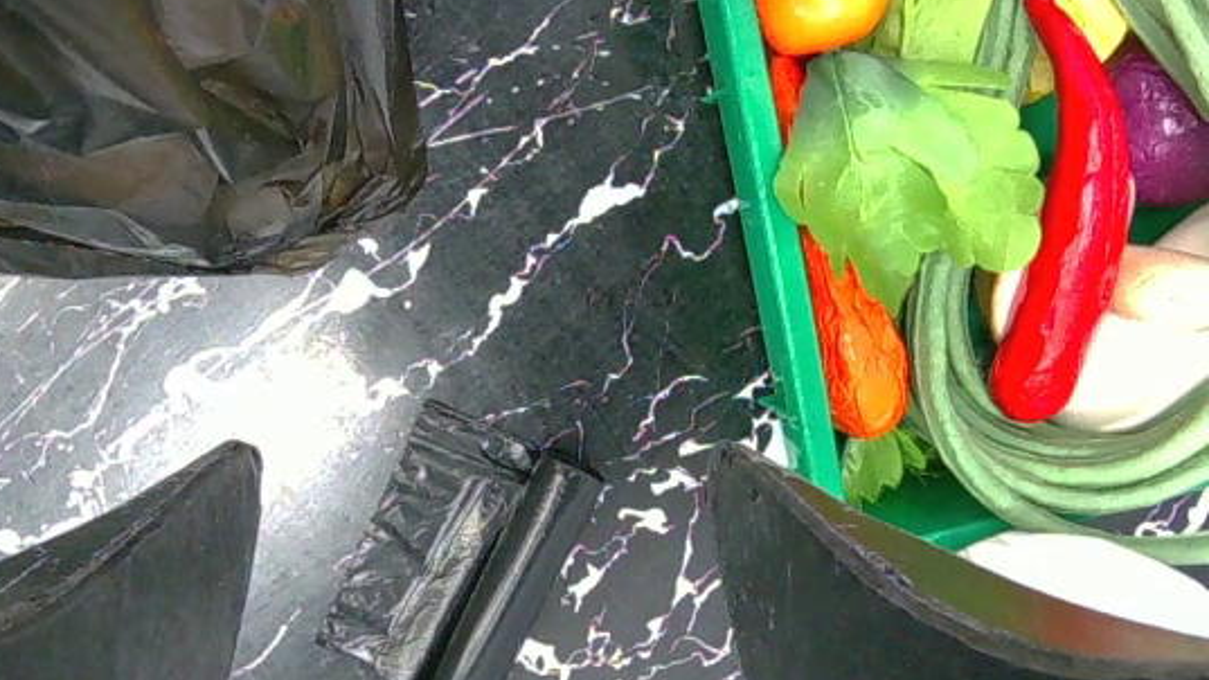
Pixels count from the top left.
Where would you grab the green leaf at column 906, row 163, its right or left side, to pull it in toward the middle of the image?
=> left
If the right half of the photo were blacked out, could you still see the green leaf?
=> no
